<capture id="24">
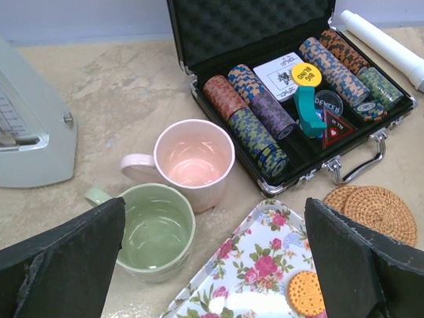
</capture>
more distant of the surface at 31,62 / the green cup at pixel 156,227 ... The surface at 31,62.
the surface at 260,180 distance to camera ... 38.6cm.
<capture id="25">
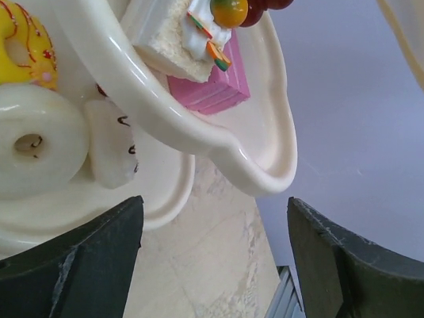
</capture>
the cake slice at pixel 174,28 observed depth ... 10.4cm.
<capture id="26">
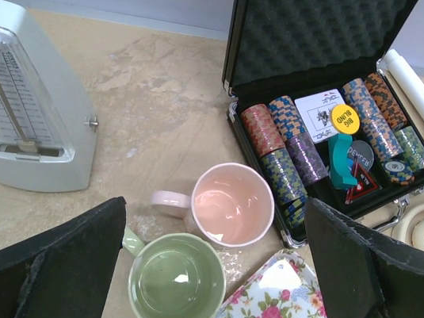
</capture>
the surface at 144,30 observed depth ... 47.0cm.
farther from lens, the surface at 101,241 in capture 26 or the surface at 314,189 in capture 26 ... The surface at 314,189 in capture 26.
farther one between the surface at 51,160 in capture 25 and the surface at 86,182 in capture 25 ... The surface at 86,182 in capture 25.
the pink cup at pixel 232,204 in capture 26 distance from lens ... 39.8cm.
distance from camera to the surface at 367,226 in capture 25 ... 48.0cm.
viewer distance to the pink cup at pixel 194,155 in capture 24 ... 41.1cm.
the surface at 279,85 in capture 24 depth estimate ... 47.2cm.
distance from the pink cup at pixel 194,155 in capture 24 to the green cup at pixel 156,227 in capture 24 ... 10.2cm.
